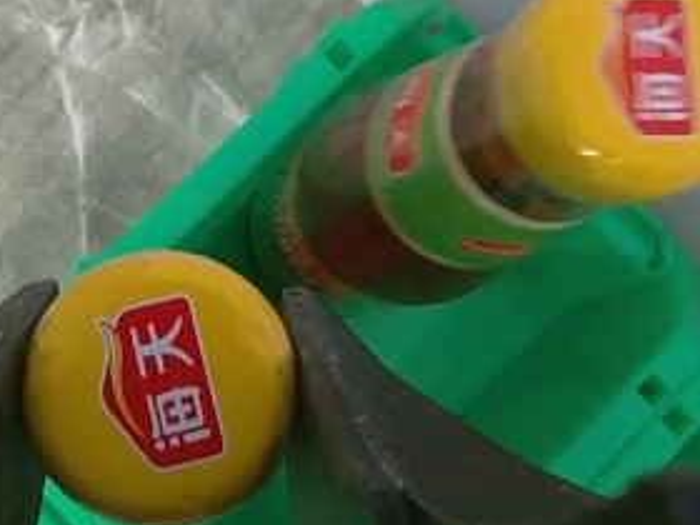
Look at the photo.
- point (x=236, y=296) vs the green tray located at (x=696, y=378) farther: green tray located at (x=696, y=378)
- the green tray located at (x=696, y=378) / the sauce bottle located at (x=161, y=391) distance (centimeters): 18
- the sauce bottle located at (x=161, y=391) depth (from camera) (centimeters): 12
